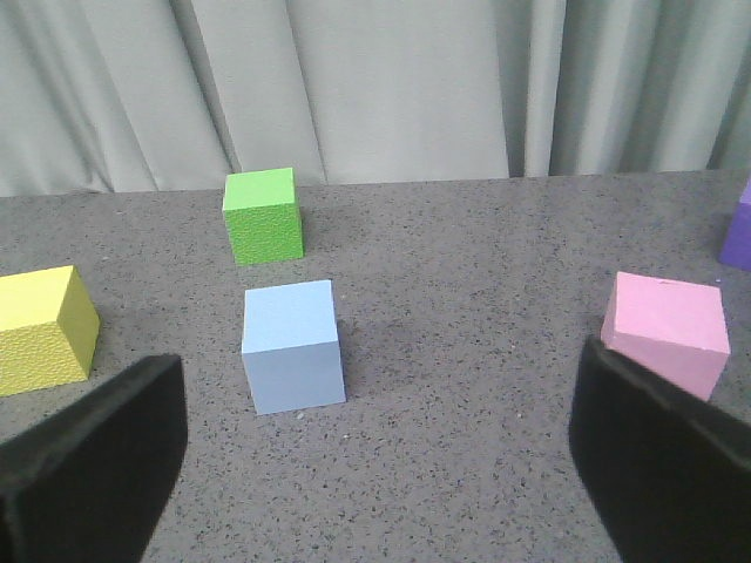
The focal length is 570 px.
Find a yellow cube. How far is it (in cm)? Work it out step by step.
Pixel: (48, 313)
Opposite edges: (49, 269), (49, 386)
Apparent size = 386 - 269 = 117 px
Actual size ≈ 8.4 cm
Depth = focal length · actual size / apparent size = 570 · 8.4 / 117 = 40.9 cm
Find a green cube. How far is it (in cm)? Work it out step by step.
Pixel: (262, 210)
Opposite edges: (256, 171), (267, 260)
Apparent size = √((267 - 256)² + (260 - 171)²) = 90 px
Actual size ≈ 8.2 cm
Depth = focal length · actual size / apparent size = 570 · 8.2 / 90 = 51.9 cm
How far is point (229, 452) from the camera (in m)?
0.366
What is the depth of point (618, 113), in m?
0.590
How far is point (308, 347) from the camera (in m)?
0.354
